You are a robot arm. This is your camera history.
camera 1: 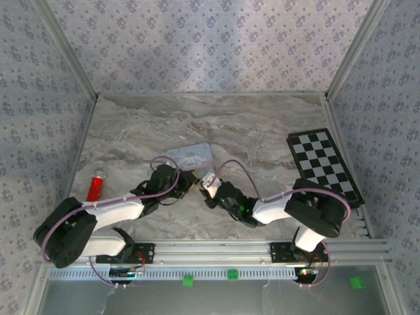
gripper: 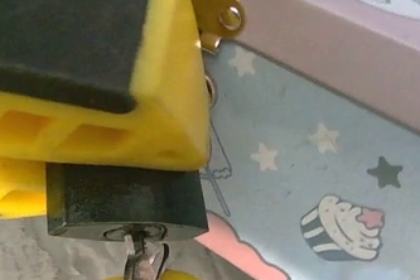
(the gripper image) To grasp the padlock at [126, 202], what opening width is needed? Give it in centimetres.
1.2 cm
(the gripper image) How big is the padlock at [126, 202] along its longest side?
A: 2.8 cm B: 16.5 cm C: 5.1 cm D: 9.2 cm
A: 2.8 cm
